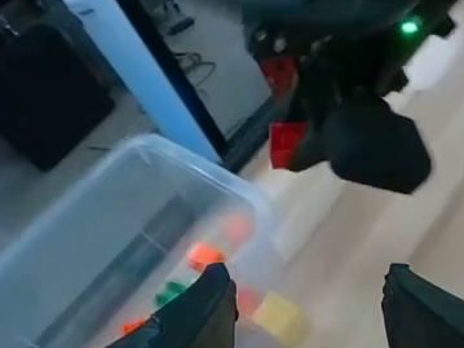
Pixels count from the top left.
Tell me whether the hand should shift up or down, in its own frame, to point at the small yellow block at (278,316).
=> Down.
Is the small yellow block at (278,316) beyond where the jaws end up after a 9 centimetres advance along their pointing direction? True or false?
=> True.
